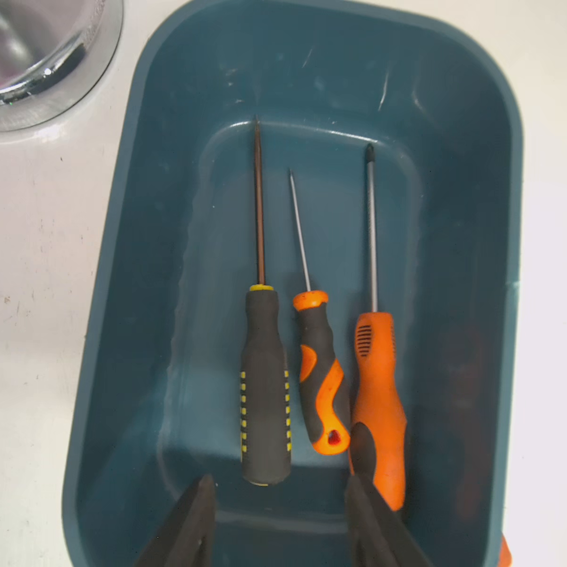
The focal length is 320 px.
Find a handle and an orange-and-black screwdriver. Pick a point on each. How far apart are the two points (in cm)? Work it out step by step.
Handle: at (324, 386), depth ≈ 16.0 cm
Orange-and-black screwdriver: at (377, 418), depth ≈ 16.0 cm
Difference across the image ≈ 3.0 cm
Depth difference = 16.0 - 16.0 = 0.0 cm
Straight-line distance = sqrt(difference across the image^2 + depth difference^2) = sqrt(3.0^2 + 0.0^2) = 3.0 cm
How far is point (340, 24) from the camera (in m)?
0.14
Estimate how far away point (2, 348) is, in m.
0.18
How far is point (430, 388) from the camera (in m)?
0.17
